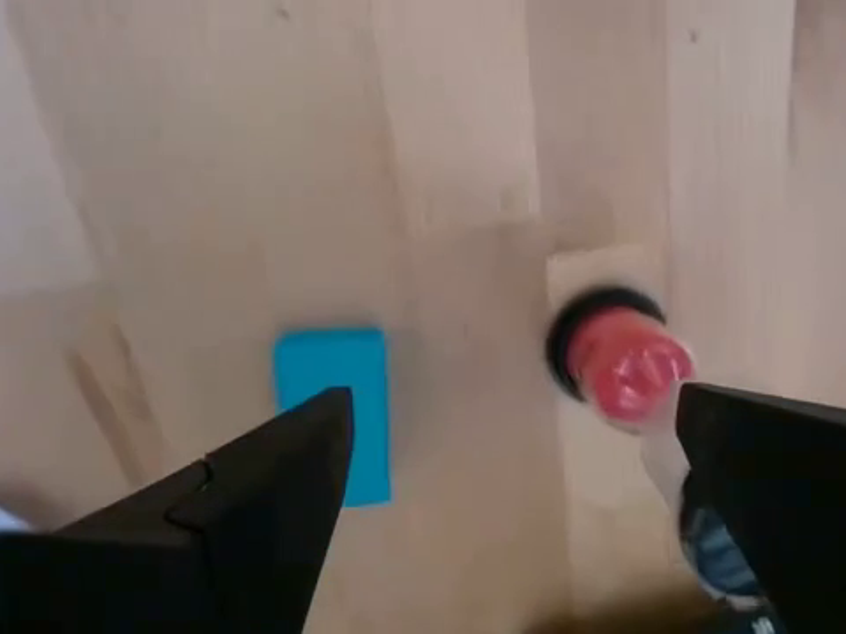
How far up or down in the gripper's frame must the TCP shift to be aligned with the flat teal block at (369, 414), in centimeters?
It's 4.1 centimeters down in the gripper's frame.

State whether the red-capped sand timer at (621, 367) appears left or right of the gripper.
Pretty sure it's right.

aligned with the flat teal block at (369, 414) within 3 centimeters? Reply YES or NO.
NO.

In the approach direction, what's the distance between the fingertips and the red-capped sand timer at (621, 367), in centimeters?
6.5 centimeters more.

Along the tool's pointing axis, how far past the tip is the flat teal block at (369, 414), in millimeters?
Looks like 70 millimeters.

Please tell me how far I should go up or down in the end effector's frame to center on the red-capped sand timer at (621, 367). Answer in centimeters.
Move the gripper 2.2 centimeters down.

